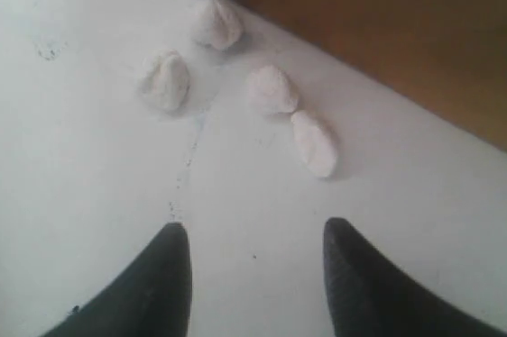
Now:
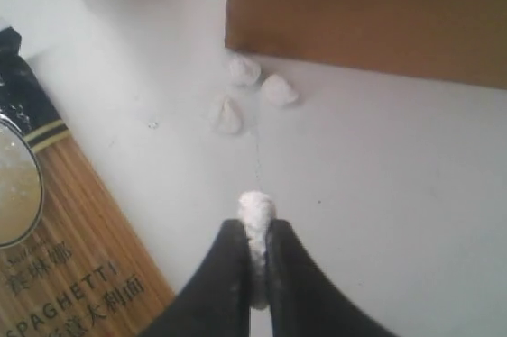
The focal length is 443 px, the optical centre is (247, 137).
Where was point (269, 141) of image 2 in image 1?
[214, 143]
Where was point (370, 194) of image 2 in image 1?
hidden
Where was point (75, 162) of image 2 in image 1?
out of view
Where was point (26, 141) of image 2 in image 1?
out of view
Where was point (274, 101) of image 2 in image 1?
[244, 87]
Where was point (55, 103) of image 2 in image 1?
out of view
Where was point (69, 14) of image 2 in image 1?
out of view
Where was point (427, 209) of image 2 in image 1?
hidden
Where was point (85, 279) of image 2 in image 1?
out of view
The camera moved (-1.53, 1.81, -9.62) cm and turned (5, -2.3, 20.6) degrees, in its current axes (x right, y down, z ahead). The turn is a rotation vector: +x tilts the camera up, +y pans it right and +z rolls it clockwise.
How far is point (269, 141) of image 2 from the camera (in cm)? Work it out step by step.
Match in image 1: (214, 143)
Lens distortion: small
Without the rotation = (214, 143) rotated by (-5, 2.3, -20.6) degrees = (242, 189)
Shift in y = 189 − 141 = 48 px
Pixels from centre = 189 − 137 = 52 px
Depth = (focal length × move down − pixels from centre × move ahead) / shift = (443 × 1.81 − 52 × (-9.62)) / 48 = (801.83 − (-500.24)) / 48 = 1302.07 / 48 = 27.1 cm
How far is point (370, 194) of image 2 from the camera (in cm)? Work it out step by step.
Match in image 1: hidden, so can't triangulate
Depth ≈ 27.0 cm
